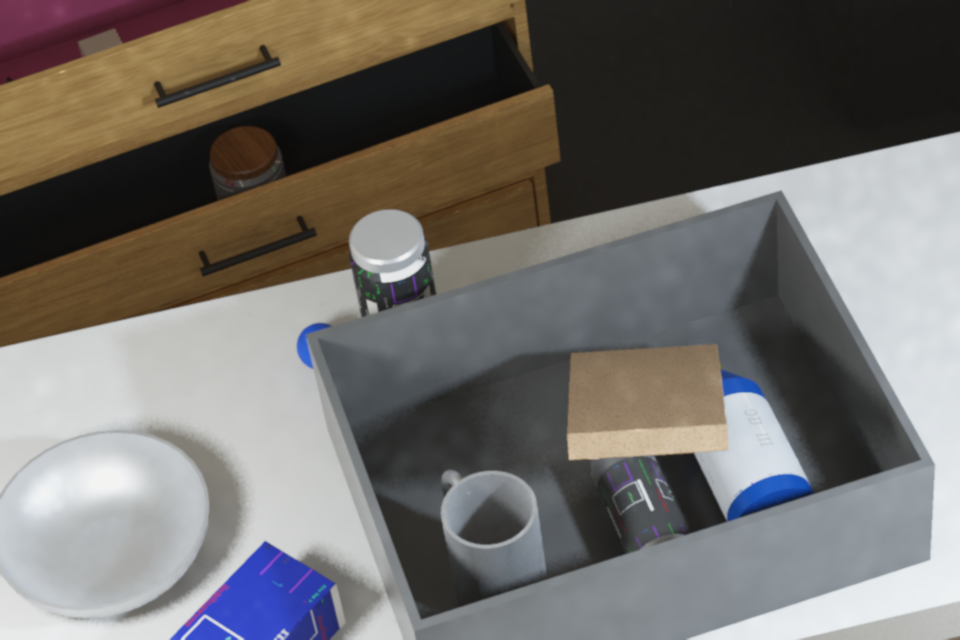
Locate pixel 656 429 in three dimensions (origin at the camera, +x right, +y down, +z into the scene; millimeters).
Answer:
(128, 79, 1899)

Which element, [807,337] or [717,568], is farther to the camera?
[807,337]

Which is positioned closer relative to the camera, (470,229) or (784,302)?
(784,302)

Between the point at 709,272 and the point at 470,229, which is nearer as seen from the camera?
the point at 709,272

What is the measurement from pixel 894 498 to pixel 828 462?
146 millimetres

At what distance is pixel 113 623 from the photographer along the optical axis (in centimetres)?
204.6

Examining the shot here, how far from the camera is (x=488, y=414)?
2.141 metres

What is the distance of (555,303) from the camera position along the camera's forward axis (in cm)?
211.5

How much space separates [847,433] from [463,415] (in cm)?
31.1

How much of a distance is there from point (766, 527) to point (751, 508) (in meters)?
0.074

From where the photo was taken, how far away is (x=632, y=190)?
3598 mm

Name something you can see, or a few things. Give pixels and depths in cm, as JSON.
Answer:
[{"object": "box", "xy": [646, 402], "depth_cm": 195.6}]

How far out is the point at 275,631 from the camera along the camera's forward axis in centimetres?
196.0

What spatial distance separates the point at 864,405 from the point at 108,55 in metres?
1.123

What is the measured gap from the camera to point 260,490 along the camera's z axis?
211.7cm

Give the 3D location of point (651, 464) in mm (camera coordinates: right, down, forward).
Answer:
(133, 112, 2036)

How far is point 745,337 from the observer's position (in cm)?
216.8

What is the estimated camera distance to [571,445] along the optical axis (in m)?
1.905
